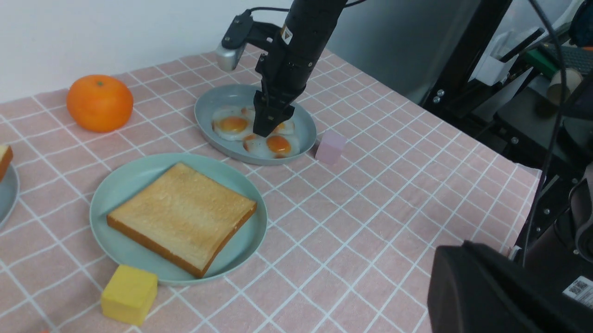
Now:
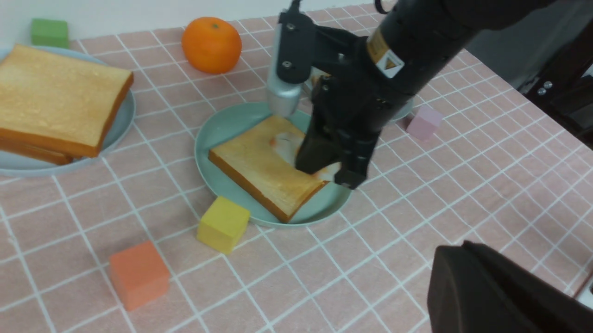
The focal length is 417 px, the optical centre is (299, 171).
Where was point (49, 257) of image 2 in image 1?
out of view
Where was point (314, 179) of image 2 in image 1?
[225, 225]
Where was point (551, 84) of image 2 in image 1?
[443, 91]
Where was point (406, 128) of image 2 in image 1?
[314, 156]
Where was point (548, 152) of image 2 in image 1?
[449, 156]
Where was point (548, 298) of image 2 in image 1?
on the gripper
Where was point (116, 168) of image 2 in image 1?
[3, 254]
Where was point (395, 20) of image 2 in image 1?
moved
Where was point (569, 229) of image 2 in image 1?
[478, 225]
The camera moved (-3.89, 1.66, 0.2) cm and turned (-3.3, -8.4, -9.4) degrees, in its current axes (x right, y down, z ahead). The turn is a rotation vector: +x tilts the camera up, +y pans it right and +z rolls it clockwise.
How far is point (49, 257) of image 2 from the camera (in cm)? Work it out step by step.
In image 1: out of view, so can't triangulate
Depth by eye ≈ 36.1 cm
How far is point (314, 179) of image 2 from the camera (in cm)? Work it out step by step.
In image 1: (225, 225)
Lens distortion: small
Without the rotation = (225, 225) rotated by (3.3, 8.4, 9.4) degrees = (281, 193)
Shift in x = 281 - 314 = -33 px
Pixels from centre = 281 - 299 = -18 px
Depth = (focal length * move right - pixels from centre * move ahead) / shift = (417 * (-3.89) - (-18) * 0.2) / (-33) = (-1622.13 - (-3.6)) / (-33) = -1618.53 / (-33) = 49.0 cm
